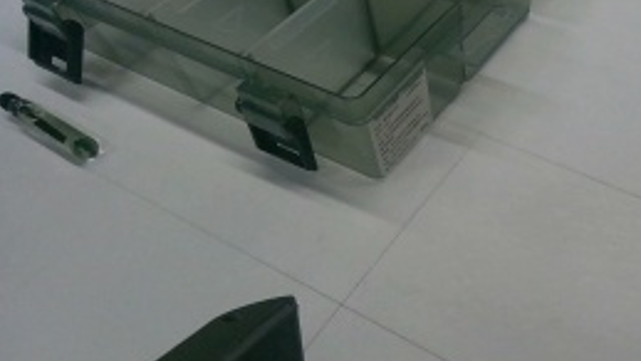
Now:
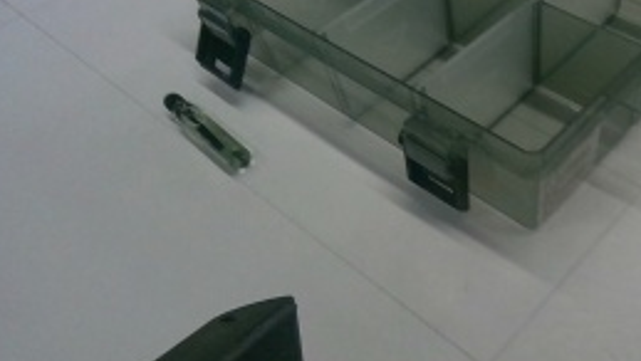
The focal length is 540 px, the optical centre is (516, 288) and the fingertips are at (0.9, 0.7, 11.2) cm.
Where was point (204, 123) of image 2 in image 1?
[42, 117]
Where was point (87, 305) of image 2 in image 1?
out of view
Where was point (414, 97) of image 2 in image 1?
[242, 64]
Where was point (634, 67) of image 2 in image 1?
[450, 21]
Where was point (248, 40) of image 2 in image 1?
[82, 34]
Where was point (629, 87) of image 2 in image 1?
[449, 40]
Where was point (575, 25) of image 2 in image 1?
out of view
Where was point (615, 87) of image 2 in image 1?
[430, 39]
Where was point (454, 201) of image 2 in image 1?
[302, 162]
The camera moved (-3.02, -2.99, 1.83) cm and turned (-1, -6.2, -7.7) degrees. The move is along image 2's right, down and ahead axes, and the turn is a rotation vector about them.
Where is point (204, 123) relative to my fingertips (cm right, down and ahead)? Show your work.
In image 1: (42, 117)
Lens distortion: small
With the camera's turn undone = (42, 117) rotated by (1, 6.2, 7.7) degrees = (159, 67)
Shift in y = 67 - 123 = -56 px
Pixels from centre = 67 - 288 = -221 px
Depth = (focal length × move down - pixels from centre × move ahead) / shift = (540 × (-2.99) - (-221) × 1.83) / (-56) = (-1614.6 - (-404.43)) / (-56) = -1210.17 / (-56) = 21.6 cm
Right of the camera ≈ -12.6 cm
Down from the camera ≈ -6.7 cm
Offset = (right, down, depth) - fingertips = (-12.6, -6.7, 21.6) - (0.9, 0.7, 11.2) = (-13.5, -7.4, 10.4) cm
Between the fingers? no
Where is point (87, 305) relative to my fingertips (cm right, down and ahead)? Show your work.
In image 1: out of view, so can't triangulate
Depth ≈ 18.6 cm
Right of the camera = (x - centre x) × depth / focal length = (87 - 516) × 18.6 / 540 = -14.8 cm
Down from the camera = (y - centre y) × depth / focal length = (305 - 288) × 18.6 / 540 = 0.6 cm
Offset = (right, down, depth) - fingertips = (-14.8, 0.6, 18.6) - (0.9, 0.7, 11.2) = (-15.7, -0.1, 7.4) cm
Between the fingers? no
